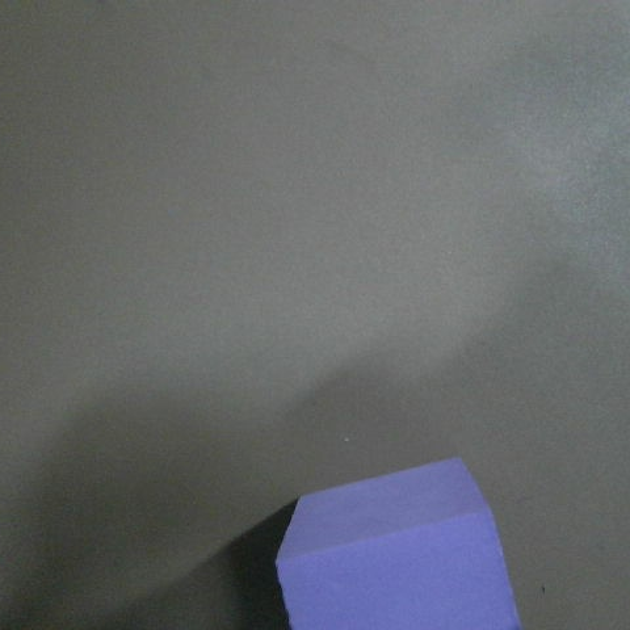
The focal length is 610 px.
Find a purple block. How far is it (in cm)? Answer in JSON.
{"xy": [391, 551], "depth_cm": 16.1}
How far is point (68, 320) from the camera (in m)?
0.220
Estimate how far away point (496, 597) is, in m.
0.160
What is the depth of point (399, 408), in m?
0.222
